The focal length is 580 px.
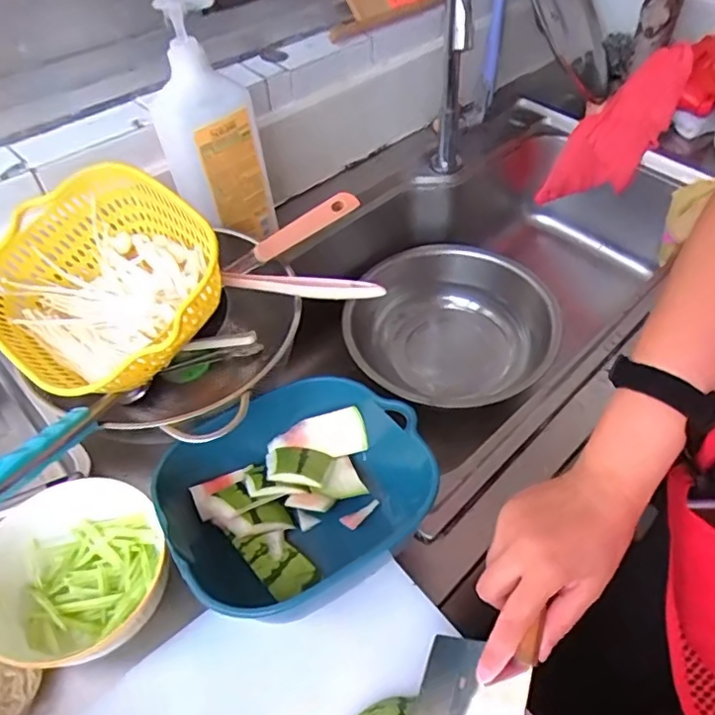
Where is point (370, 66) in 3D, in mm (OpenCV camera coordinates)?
(20, -413, 853)

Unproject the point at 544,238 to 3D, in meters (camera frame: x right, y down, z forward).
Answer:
(0.351, -0.221, 1.083)

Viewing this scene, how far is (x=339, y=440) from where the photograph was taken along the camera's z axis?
568mm

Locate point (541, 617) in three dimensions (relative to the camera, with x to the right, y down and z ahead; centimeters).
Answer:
(12.2, 17.3, 37.0)

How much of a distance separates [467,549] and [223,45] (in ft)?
2.203

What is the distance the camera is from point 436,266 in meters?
0.953

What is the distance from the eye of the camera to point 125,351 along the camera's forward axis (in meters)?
0.531

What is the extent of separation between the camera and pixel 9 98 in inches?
24.60

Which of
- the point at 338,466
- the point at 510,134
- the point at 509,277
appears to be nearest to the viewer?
the point at 338,466

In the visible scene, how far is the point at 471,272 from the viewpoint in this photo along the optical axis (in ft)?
3.007

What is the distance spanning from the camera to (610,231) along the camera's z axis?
3.314 feet

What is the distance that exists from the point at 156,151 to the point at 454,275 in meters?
0.462

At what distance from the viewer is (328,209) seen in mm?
646

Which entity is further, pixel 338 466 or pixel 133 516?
pixel 338 466

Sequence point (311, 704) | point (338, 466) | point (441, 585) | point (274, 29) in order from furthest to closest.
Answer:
point (274, 29) → point (338, 466) → point (441, 585) → point (311, 704)

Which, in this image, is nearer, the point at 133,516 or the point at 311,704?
the point at 311,704

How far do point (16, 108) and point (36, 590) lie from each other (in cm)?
48.2

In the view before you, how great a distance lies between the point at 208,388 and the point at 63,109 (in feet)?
1.115

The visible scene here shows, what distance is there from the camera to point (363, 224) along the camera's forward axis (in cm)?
88.9

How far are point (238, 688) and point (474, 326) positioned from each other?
0.729 meters

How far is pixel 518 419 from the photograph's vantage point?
0.621 m

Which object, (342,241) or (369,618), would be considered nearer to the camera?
(369,618)

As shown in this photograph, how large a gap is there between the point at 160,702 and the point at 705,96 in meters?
1.089
